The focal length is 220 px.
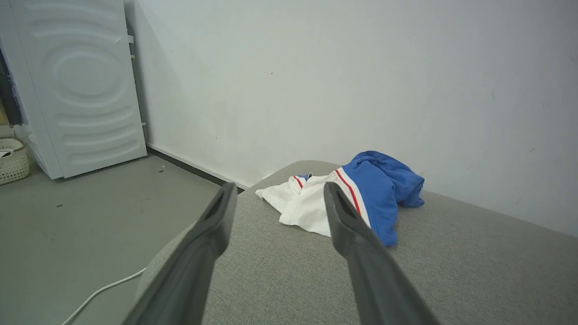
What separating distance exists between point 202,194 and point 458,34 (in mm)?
1114

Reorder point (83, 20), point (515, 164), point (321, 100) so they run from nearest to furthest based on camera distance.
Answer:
point (515, 164), point (321, 100), point (83, 20)

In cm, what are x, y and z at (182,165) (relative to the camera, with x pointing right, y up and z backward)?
(-63.5, -5.4, -133.3)

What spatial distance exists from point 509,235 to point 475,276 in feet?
0.508

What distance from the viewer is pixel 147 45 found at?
1.152 metres

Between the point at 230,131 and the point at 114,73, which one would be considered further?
the point at 114,73

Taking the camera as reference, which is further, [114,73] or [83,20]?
[114,73]

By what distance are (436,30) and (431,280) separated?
0.552 m

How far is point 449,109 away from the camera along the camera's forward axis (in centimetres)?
55.9

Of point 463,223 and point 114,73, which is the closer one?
point 463,223

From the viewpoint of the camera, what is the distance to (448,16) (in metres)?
0.504

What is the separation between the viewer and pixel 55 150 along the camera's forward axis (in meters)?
1.003

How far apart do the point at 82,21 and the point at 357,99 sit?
1261mm

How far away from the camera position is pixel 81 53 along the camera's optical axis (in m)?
0.995

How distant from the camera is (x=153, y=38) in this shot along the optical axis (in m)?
1.110

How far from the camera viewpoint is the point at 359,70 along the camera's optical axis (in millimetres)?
647

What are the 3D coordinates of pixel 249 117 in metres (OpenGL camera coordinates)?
(-0.164, 0.161, -0.930)

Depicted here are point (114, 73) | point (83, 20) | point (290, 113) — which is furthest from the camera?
point (114, 73)

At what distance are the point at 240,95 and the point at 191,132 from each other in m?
0.428

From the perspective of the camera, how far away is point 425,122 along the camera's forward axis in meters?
0.598

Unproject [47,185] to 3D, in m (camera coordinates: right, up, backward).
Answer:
(-1.200, -0.146, -1.054)

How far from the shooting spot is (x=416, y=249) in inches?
12.08

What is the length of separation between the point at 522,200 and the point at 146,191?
139.3 centimetres
